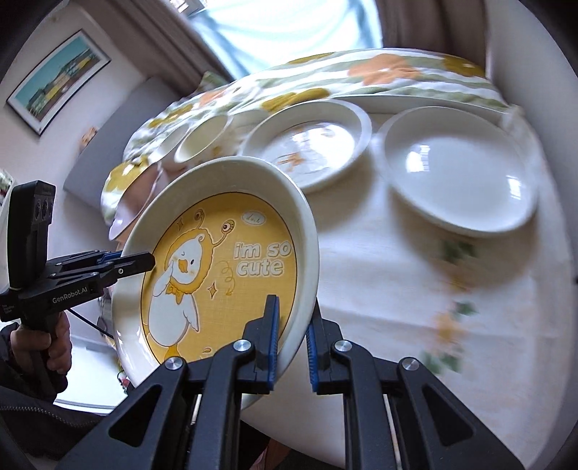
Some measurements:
**Question:** Depth estimate for the spot at (397,338), please.
**Answer:** It's 14.1 centimetres away.

**Question:** Work out how far the white plate at (458,170) is from the camera's viewpoint.
**Answer:** Estimated at 17.2 centimetres.

**Question:** How far away from the viewer does the spot at (324,342) sit?
**Answer:** 7.8 centimetres or so.

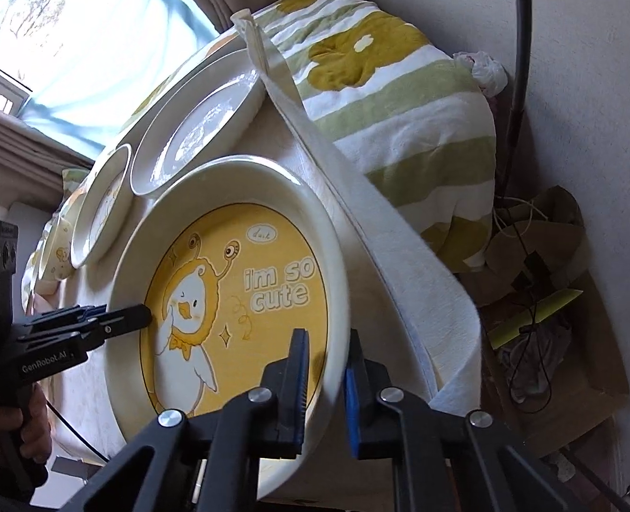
**Question:** Depth estimate for the striped pillow at (398,98), please.
**Answer:** It's 37.6 centimetres away.

**Question:** Work out how far the spot at (172,56) is from the camera's viewpoint.
**Answer:** Estimated at 103.5 centimetres.

**Question:** How far away from the viewer does the spot at (331,274) sit?
**Answer:** 10.6 centimetres or so.

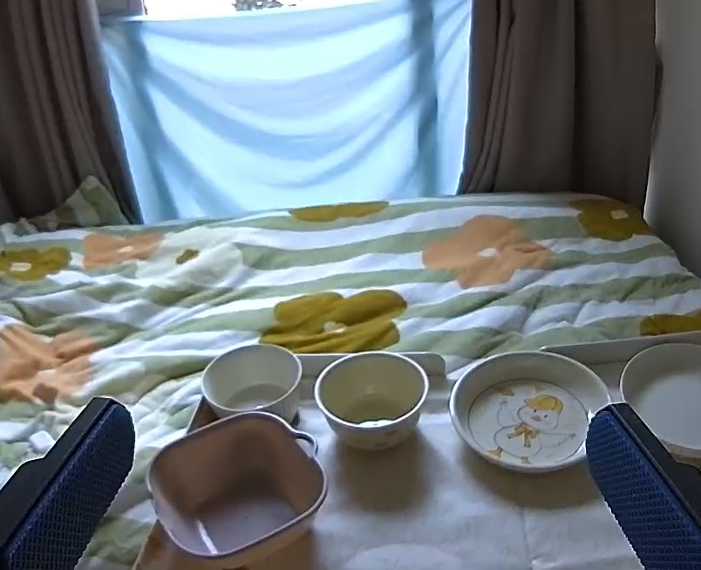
**Question:** Depth estimate for the white bowl at (252,381), please.
**Answer:** It's 61.1 centimetres away.

**Question:** Work out how far the plain white plate at (692,396) is from the camera's viewpoint.
**Answer:** Estimated at 53.3 centimetres.

**Question:** How far away from the viewer does the pink square bowl at (237,495) sit?
**Answer:** 49.8 centimetres or so.

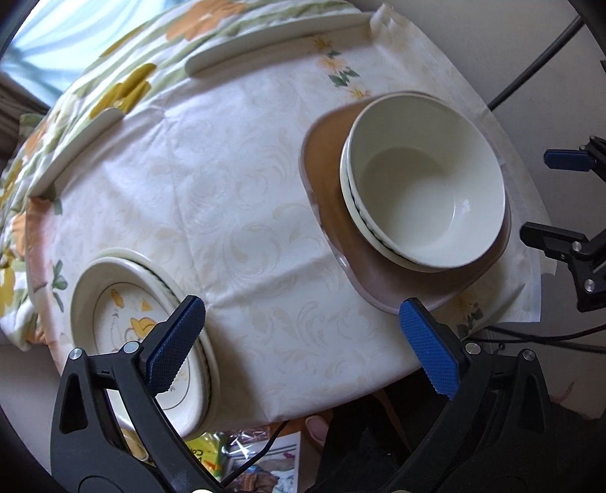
**Question:** Depth estimate for the plates at (113,303), please.
**Answer:** It's 16.2 centimetres away.

**Question:** Work out how far the spot at (411,227) is from the camera's viewpoint.
**Answer:** Estimated at 15.9 centimetres.

**Question:** How far away from the viewer does the bowls at (428,197) sit?
**Answer:** 15.9 centimetres or so.

